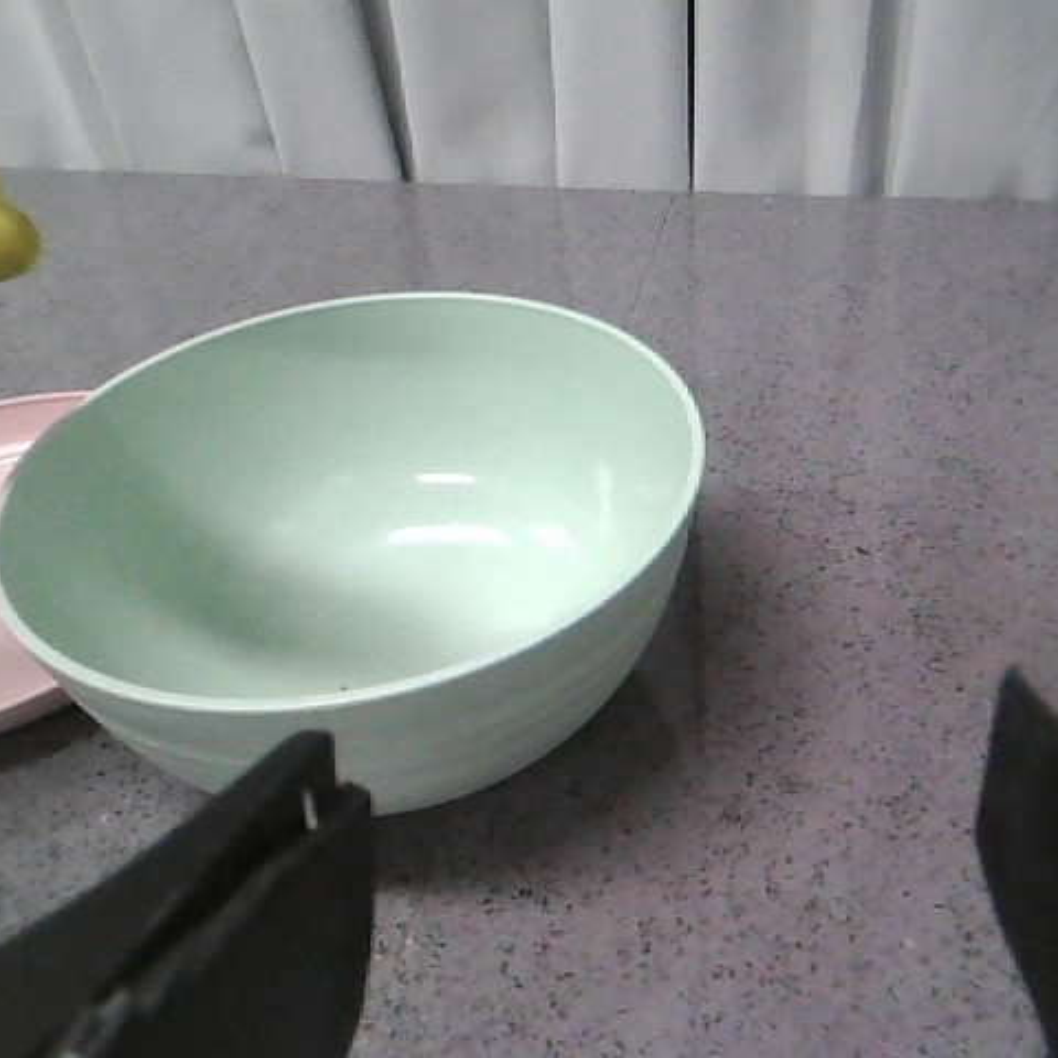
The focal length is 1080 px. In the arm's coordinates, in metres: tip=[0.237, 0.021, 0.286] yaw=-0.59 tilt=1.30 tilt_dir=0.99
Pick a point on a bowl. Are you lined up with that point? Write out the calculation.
Bowl: pixel (384, 519)
Spot straight below the gripper: below the image
Gap right in the image ~ -0.108 m
Gap up in the image ~ 0.249 m
Image right, in the arm's axes = (cos(yaw), sin(yaw)) = (cos(-0.59), sin(-0.59)) = (0.831, -0.556)
Image up, in the arm's axes = (-sin(yaw), cos(yaw)) = (0.556, 0.831)
Move = gap right * image right + gap up * image up = -0.108 * (0.831, -0.556) + 0.249 * (0.556, 0.831) = (0.049, 0.267) m
Goal = tip + move = (0.237, 0.021) + (0.049, 0.267) = (0.286, 0.288) m
Distance to move = sqrt(0.049**2 + 0.267**2) = 0.271 m
Lined up (within 0.02 m)? 0.271 >= 0.02, so no
